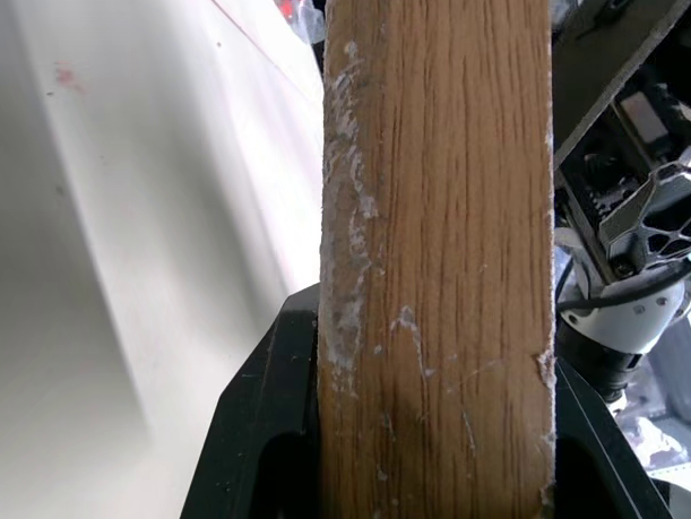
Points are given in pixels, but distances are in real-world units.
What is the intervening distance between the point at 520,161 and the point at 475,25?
2.1 cm

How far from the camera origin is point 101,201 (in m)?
0.165

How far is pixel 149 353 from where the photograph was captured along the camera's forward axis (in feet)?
0.532

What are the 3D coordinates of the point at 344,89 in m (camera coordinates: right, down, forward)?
(0.000, -0.024, 0.064)

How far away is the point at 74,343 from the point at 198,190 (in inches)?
4.66

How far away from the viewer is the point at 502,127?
6.2 cm

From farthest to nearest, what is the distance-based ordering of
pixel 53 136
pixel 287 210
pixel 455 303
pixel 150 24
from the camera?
pixel 287 210, pixel 150 24, pixel 53 136, pixel 455 303

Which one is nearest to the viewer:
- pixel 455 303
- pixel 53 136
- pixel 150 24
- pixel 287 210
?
pixel 455 303

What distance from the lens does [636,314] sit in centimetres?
25.7

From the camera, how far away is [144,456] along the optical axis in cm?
14.4

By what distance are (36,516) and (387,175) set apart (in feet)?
0.393

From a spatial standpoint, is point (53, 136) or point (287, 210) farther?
point (287, 210)

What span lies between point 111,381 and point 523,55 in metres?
0.145

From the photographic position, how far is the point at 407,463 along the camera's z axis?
0.190ft

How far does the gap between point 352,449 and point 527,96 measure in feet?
0.177

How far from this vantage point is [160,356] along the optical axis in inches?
6.56

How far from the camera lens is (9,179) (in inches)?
5.24

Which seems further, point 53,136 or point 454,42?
point 53,136

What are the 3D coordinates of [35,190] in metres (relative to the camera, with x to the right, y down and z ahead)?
(-0.098, -0.022, 0.140)

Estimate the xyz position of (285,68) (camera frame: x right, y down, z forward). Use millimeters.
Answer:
(-68, -219, 513)

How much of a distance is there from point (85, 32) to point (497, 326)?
8.28 inches

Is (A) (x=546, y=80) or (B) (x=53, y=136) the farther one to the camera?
(B) (x=53, y=136)

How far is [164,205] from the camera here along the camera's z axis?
202 mm
